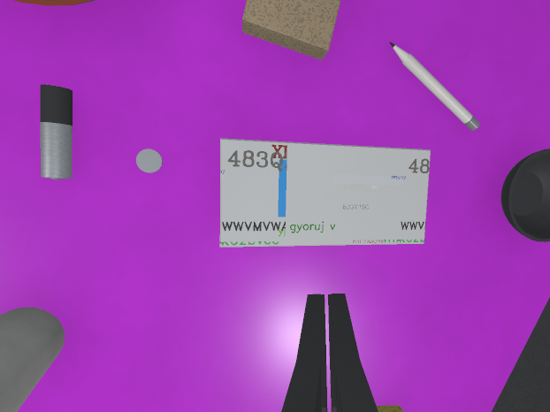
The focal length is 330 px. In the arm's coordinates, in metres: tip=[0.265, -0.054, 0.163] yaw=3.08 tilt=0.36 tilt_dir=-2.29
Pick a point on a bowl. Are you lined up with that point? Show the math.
Bowl: at (544, 194)
Spot straight below the gripper: (275, 225)
Error right in the picture: about 0.285 m
Error up in the picture: about 0.017 m
Picture right, in the arm's axes = (cos(yaw), sin(yaw)) = (cos(3.08), sin(3.08)) = (-0.998, 0.062)
Picture up, in the arm's axes = (-sin(yaw), cos(yaw)) = (-0.062, -0.998)
Move = error right * picture right + error up * picture up = 0.285 * (-0.998, 0.062) + 0.017 * (-0.062, -0.998) = (-0.285, 0.001) m
New position = tip + move = (0.265, -0.054) + (-0.285, 0.001) = (-0.020, -0.053) m
Length of the move = sqrt((-0.285)^2 + 0.001^2) = 0.285 m
Lined up (within 0.02 m)? 0.285 >= 0.02, so no
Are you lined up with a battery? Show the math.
Battery: at (56, 132)
Spot straight below the gripper: (275, 225)
Error right in the picture: about -0.153 m
Error up in the picture: about 0.080 m
Picture right, in the arm's axes = (cos(yaw), sin(yaw)) = (cos(3.08), sin(3.08)) = (-0.998, 0.062)
Picture up, in the arm's axes = (-sin(yaw), cos(yaw)) = (-0.062, -0.998)
Move = error right * picture right + error up * picture up = -0.153 * (-0.998, 0.062) + 0.080 * (-0.062, -0.998) = (0.148, -0.089) m
New position = tip + move = (0.265, -0.054) + (0.148, -0.089) = (0.413, -0.143) m
Length of the move = sqrt(0.148^2 + (-0.089)^2) = 0.173 m
Lined up (within 0.02 m)? 0.173 >= 0.02, so no
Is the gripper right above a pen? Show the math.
Pen: at (436, 87)
Spot straight below the gripper: (275, 225)
Error right in the picture: about 0.152 m
Error up in the picture: about 0.121 m
Picture right, in the arm's axes = (cos(yaw), sin(yaw)) = (cos(3.08), sin(3.08)) = (-0.998, 0.062)
Picture up, in the arm's axes = (-sin(yaw), cos(yaw)) = (-0.062, -0.998)
Move = error right * picture right + error up * picture up = 0.152 * (-0.998, 0.062) + 0.121 * (-0.062, -0.998) = (-0.159, -0.111) m
New position = tip + move = (0.265, -0.054) + (-0.159, -0.111) = (0.106, -0.165) m
Length of the move = sqrt((-0.159)^2 + (-0.111)^2) = 0.194 m
Lined up (within 0.02 m)? 0.194 >= 0.02, so no
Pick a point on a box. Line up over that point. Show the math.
Box: at (321, 194)
Spot straight below the gripper: (275, 225)
Error right in the picture: about 0.022 m
Error up in the picture: about 0.034 m
Picture right, in the arm's axes = (cos(yaw), sin(yaw)) = (cos(3.08), sin(3.08)) = (-0.998, 0.062)
Picture up, in the arm's axes = (-sin(yaw), cos(yaw)) = (-0.062, -0.998)
Move = error right * picture right + error up * picture up = 0.022 * (-0.998, 0.062) + 0.034 * (-0.062, -0.998) = (-0.024, -0.033) m
New position = tip + move = (0.265, -0.054) + (-0.024, -0.033) = (0.241, -0.087) m
Length of the move = sqrt((-0.024)^2 + (-0.033)^2) = 0.041 m
Lined up already (within 0.02 m)? 0.041 >= 0.02, so no
